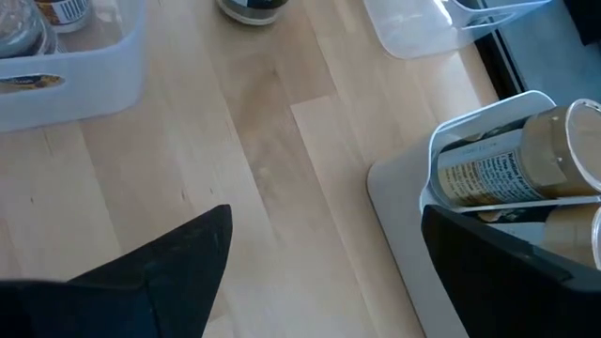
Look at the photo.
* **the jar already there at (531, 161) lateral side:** right
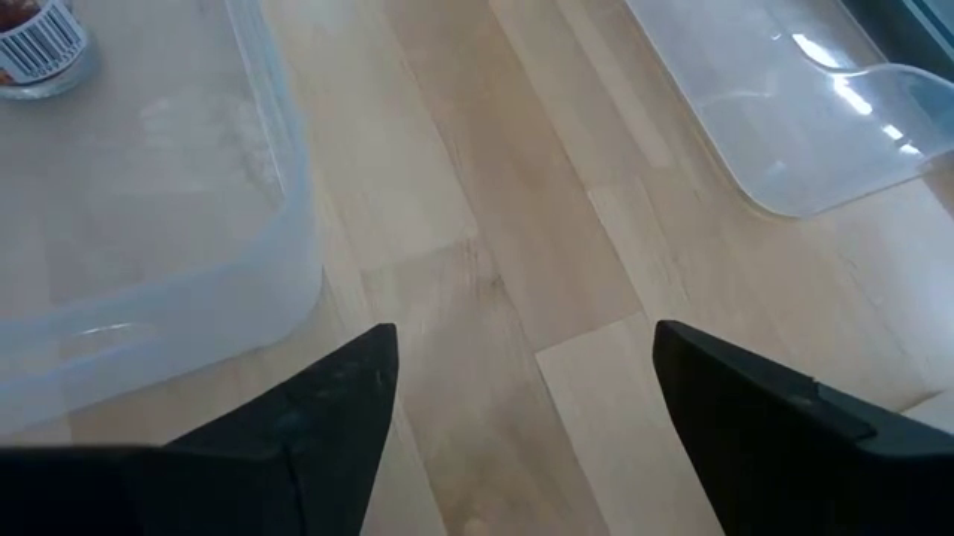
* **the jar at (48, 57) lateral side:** left
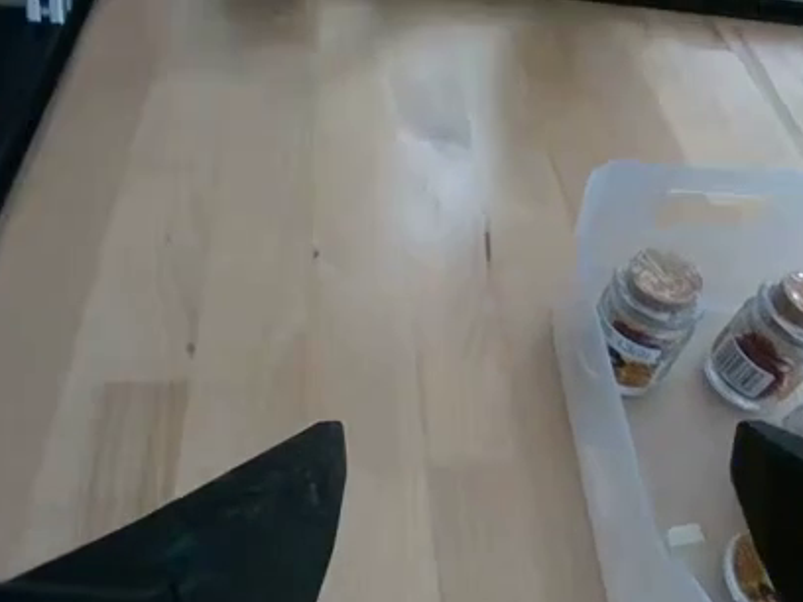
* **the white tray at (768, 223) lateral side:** right
